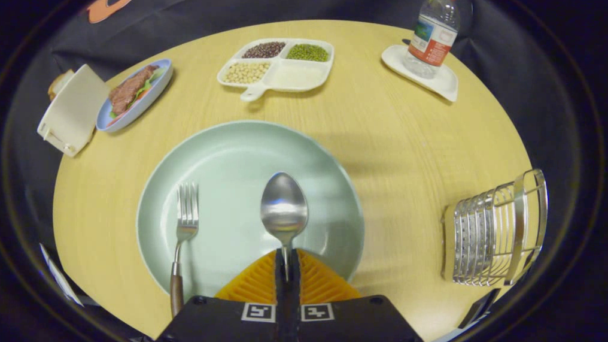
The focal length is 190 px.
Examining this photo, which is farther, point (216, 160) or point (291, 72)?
point (291, 72)

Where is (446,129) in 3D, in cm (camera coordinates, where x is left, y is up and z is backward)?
(-19.7, 6.5, -20.5)

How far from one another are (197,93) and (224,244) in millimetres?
251

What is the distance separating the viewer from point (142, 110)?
21.8 cm

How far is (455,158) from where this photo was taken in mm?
186

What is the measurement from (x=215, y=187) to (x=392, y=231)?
0.561 feet

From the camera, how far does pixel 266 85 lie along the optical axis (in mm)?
214

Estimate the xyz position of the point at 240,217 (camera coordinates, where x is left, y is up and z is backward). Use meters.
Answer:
(0.055, -0.046, -0.158)

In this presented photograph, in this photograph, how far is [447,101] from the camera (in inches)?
9.02

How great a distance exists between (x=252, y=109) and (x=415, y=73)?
27.2 cm

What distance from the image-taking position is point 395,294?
0.411 ft

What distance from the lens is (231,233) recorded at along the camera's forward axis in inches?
5.96

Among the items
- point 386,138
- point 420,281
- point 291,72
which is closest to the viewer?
point 420,281

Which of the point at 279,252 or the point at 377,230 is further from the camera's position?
the point at 377,230

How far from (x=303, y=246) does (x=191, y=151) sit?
14.7 cm

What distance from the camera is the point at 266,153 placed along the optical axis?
176mm

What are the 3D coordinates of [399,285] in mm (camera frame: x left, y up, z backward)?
(-90, -121, -130)

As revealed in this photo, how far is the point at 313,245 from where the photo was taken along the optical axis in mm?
145

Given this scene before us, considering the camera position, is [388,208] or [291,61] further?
[291,61]

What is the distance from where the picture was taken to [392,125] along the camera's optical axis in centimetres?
20.5

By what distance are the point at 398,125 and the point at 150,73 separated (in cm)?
45.6

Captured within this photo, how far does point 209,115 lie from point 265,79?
0.296 feet

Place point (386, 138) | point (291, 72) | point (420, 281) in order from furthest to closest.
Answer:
1. point (291, 72)
2. point (386, 138)
3. point (420, 281)
